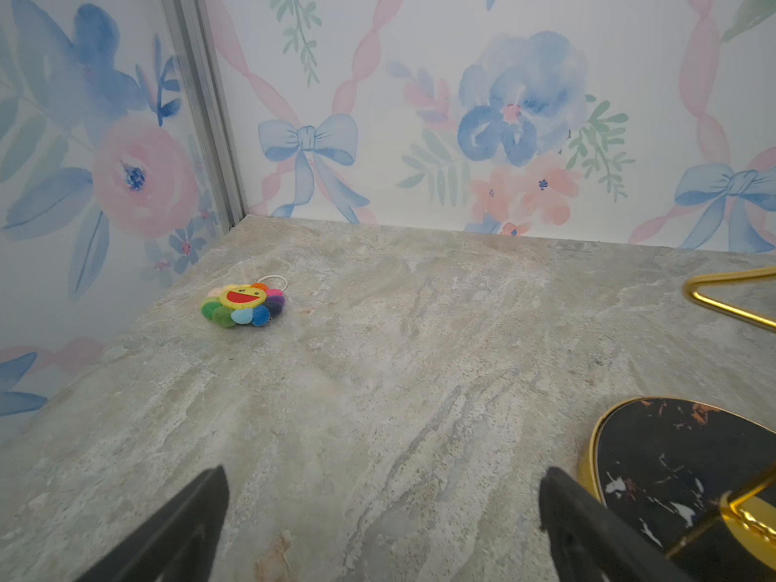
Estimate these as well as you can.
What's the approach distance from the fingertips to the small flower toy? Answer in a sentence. The approach-axis offset between the TCP and the small flower toy is 0.196 metres.
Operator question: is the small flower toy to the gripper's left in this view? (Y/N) Y
